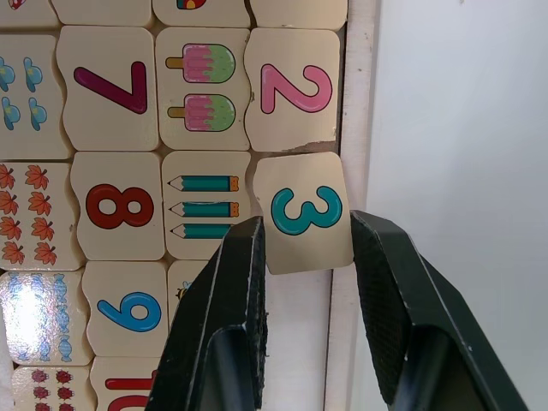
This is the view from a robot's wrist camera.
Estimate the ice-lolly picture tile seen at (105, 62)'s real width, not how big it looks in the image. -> 2.6cm
